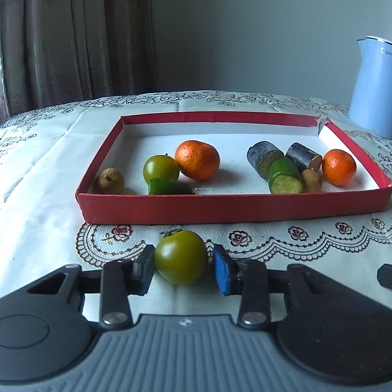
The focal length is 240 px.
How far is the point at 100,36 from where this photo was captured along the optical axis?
0.720 metres

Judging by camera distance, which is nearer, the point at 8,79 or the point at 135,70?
the point at 8,79

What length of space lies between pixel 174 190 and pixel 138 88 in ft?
3.792

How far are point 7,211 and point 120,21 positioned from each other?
3.563ft

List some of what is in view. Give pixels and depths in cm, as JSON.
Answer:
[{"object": "red tray", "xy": [233, 209], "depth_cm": 18.5}, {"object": "green tomato", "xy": [181, 260], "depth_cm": 13.0}]

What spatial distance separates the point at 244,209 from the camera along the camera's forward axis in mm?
185

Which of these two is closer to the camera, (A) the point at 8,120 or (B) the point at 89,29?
(A) the point at 8,120

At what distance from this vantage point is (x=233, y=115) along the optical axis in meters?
0.329

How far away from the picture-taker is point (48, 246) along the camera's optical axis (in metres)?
0.170

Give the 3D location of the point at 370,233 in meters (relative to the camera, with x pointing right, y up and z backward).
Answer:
(0.176, -0.037, -0.188)

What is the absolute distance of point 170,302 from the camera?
0.465 feet

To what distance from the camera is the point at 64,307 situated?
2.41 inches

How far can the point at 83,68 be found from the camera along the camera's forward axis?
2.367 feet

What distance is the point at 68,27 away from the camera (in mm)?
582

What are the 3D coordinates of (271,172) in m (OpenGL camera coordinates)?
(0.073, 0.022, -0.220)

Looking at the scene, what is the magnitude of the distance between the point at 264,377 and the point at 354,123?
1.890ft

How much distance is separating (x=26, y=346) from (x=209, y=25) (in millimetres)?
1264
